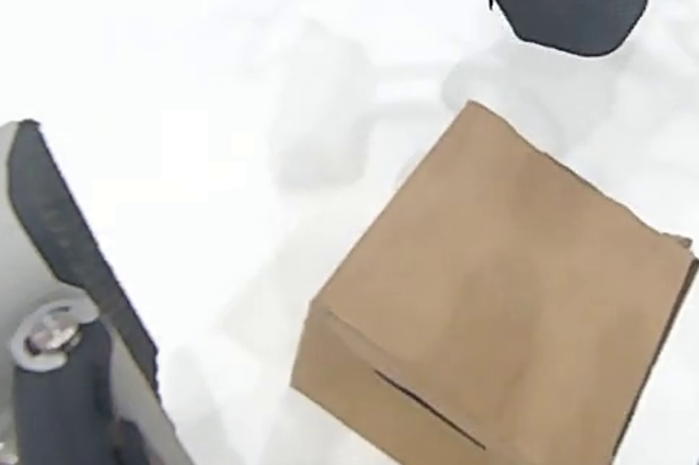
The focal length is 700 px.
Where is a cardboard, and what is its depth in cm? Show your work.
Position in the image: (488, 337)
Edge pixels: (364, 236), (630, 414)
Size in pixels = sqrt((630 - 364)**2 + (414 - 236)**2) = 320 px
True size ~ 8.1 cm
Depth = focal length * true size / size in pixels = 700 * 8.1 / 320 = 17.7 cm
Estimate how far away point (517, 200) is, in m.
0.19
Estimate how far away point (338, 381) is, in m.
0.20
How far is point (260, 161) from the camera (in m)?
0.27
